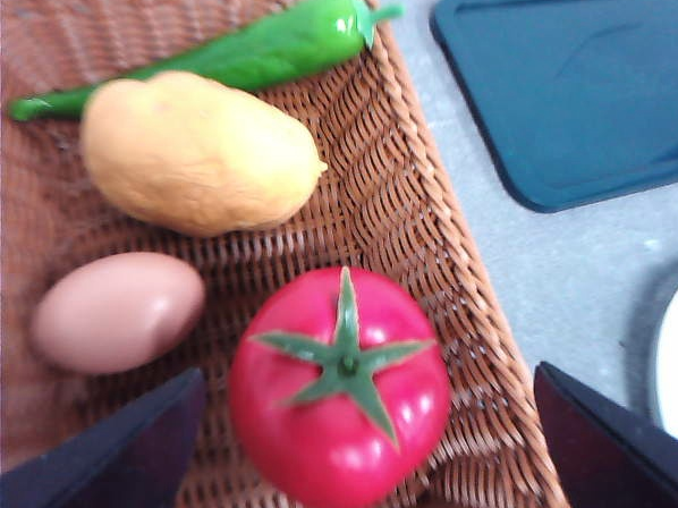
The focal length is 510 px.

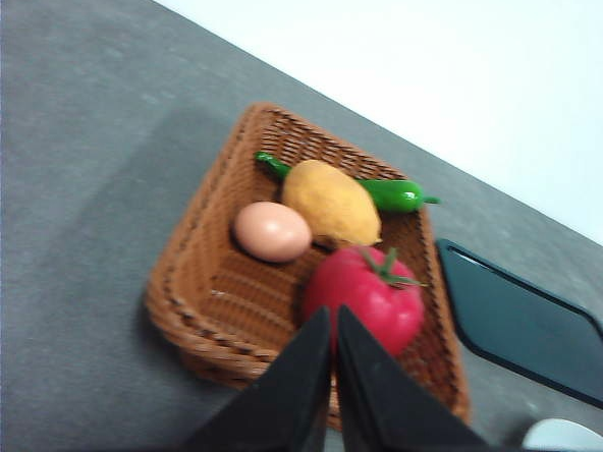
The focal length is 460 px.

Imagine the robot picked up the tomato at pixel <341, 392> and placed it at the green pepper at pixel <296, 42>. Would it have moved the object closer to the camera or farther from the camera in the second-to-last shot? Farther
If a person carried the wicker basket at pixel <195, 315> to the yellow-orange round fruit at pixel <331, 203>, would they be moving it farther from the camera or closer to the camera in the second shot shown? Farther
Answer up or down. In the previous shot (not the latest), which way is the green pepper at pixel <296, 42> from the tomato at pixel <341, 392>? Up
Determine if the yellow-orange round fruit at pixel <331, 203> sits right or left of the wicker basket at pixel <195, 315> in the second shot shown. Right
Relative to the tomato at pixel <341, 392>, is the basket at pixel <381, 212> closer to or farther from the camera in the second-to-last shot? Farther
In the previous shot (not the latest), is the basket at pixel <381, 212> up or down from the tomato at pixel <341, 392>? Up
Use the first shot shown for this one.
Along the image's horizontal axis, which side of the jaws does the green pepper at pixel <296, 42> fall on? Left
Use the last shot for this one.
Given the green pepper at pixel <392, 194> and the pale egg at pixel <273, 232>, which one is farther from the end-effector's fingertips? The green pepper
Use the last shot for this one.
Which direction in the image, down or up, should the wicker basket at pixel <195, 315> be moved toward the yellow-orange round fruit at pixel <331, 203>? Up
